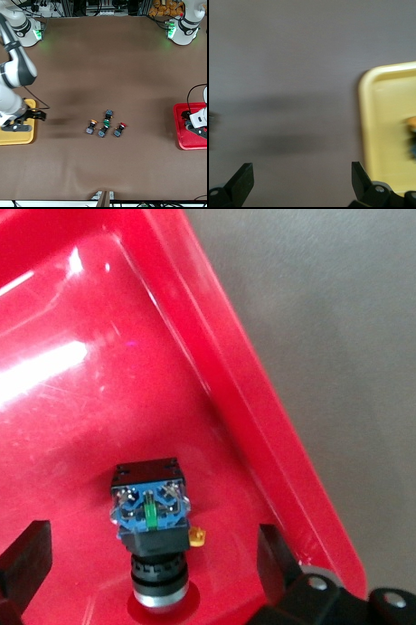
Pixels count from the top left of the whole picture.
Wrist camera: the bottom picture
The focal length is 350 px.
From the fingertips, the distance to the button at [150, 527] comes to 0.9 cm.
